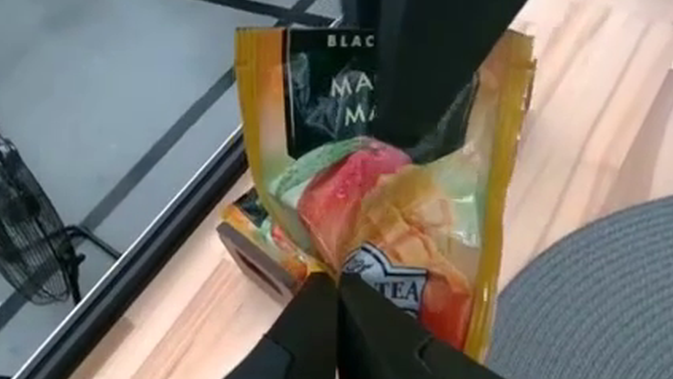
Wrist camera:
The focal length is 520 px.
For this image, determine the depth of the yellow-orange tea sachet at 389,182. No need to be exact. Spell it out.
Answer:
One hundred eight millimetres
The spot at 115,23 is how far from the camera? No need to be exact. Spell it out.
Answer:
Two thousand three hundred thirteen millimetres
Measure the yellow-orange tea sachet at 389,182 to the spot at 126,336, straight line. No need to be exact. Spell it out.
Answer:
Three hundred twelve millimetres
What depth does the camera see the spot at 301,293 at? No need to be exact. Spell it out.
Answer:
Ninety-one millimetres
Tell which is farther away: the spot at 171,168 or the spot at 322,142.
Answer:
The spot at 171,168
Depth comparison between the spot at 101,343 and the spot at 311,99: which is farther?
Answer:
The spot at 101,343
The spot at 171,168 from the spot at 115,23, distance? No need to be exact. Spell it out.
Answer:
One thousand sixty-eight millimetres
